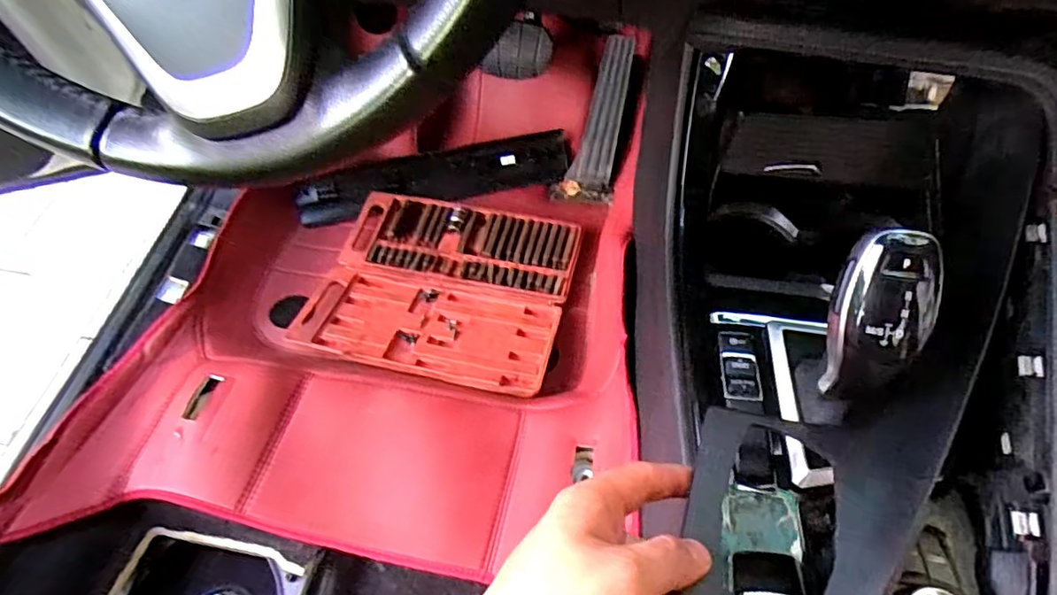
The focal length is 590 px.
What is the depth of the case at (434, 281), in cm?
77.0
